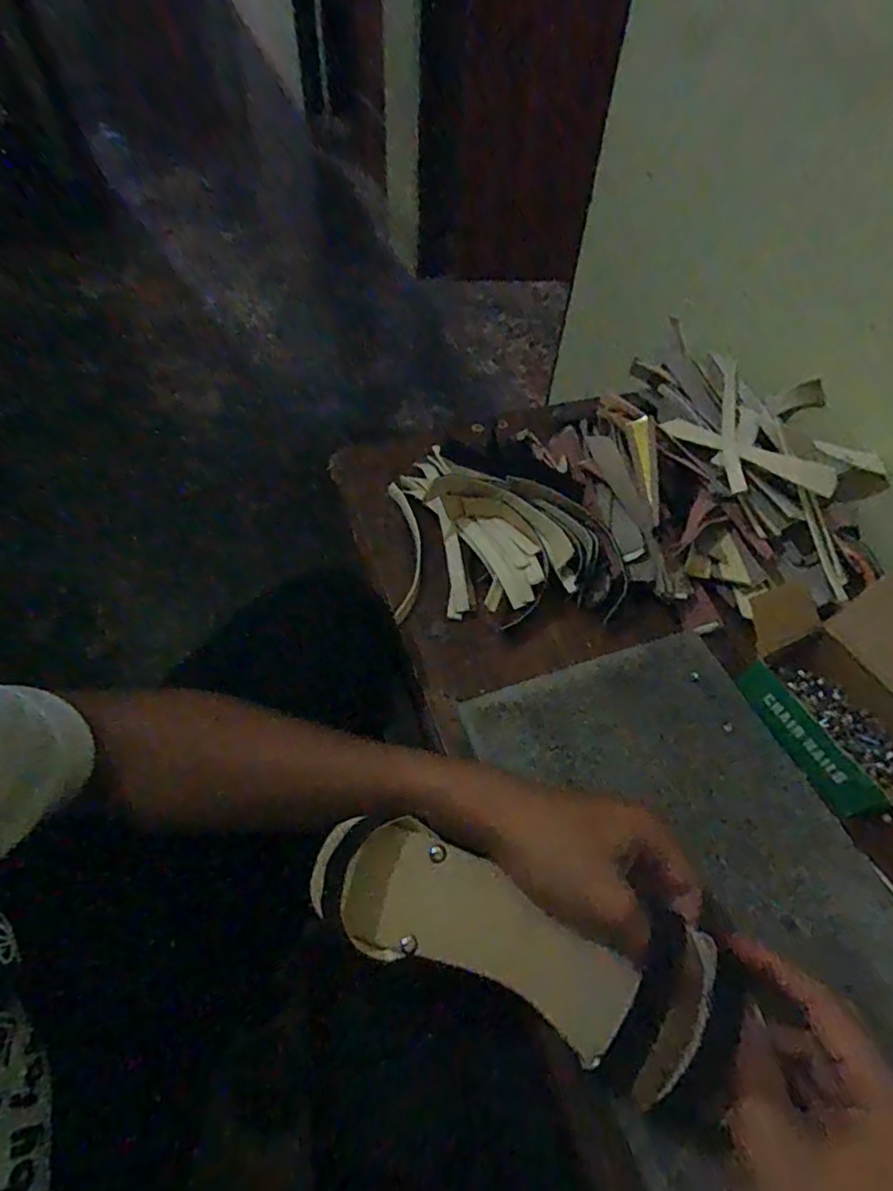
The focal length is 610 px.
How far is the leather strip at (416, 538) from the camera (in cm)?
54.5
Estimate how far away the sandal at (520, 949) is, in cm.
30.5
